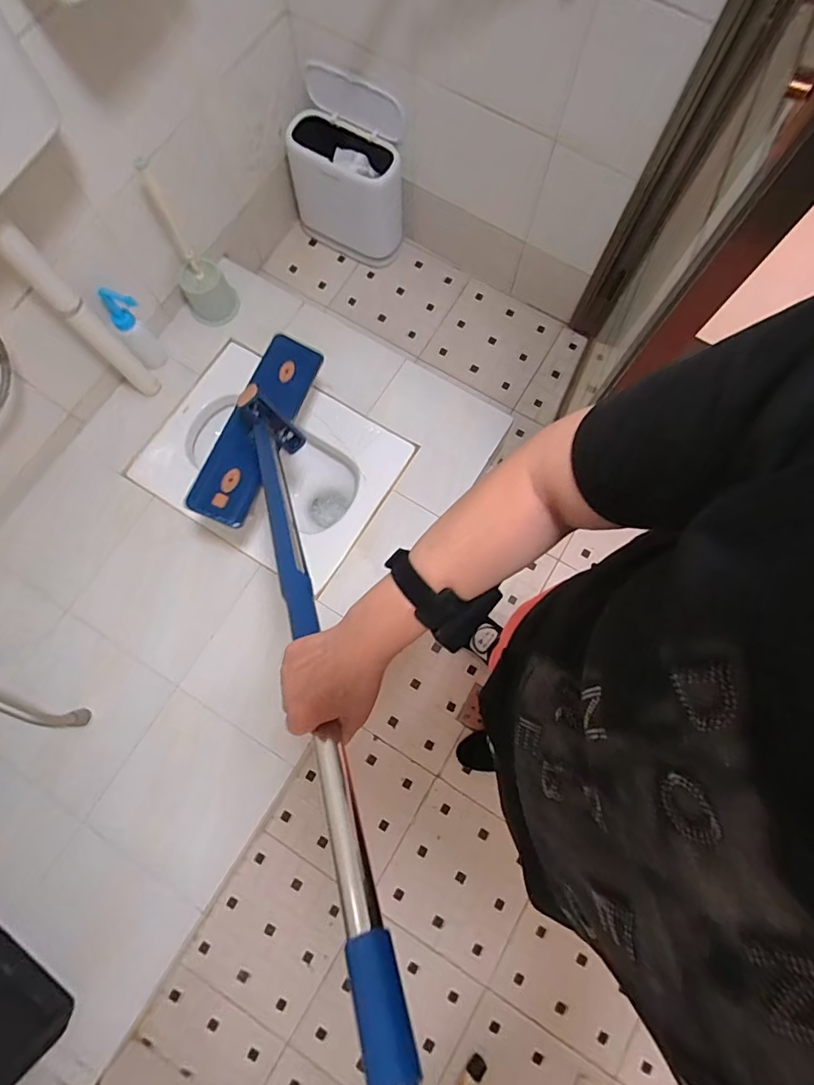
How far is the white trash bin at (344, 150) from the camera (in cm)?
132.2
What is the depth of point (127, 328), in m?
1.087
